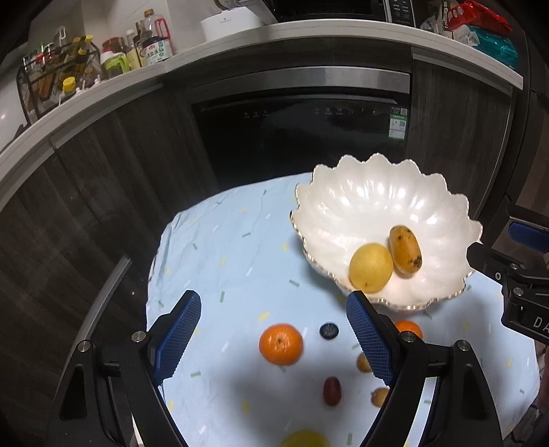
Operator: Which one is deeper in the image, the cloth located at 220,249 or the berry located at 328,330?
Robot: cloth
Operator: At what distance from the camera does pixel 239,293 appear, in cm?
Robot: 27.4
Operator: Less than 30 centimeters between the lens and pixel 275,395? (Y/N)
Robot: Y
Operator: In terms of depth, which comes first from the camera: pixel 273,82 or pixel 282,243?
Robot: pixel 282,243
